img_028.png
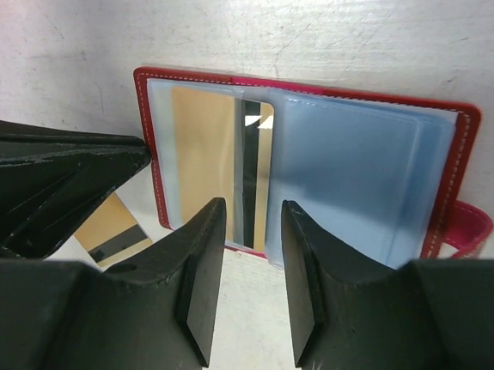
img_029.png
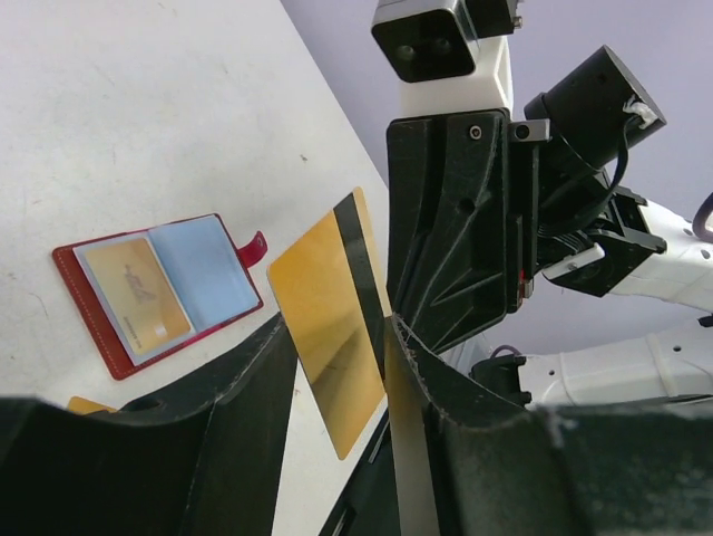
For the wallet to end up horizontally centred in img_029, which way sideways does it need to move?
Right.
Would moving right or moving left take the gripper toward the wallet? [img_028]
Right.
